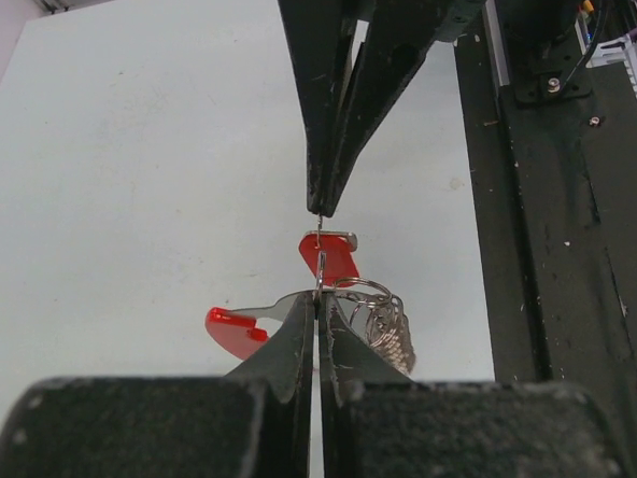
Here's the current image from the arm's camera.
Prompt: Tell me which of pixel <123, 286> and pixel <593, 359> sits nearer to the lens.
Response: pixel <593, 359>

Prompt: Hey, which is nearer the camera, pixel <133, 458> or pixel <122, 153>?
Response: pixel <133, 458>

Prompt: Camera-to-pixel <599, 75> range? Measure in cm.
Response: 42.2 cm

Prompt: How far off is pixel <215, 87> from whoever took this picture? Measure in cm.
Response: 55.5 cm

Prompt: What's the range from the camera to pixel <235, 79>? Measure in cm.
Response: 55.3 cm

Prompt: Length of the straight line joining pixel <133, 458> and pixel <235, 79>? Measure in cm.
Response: 57.6 cm

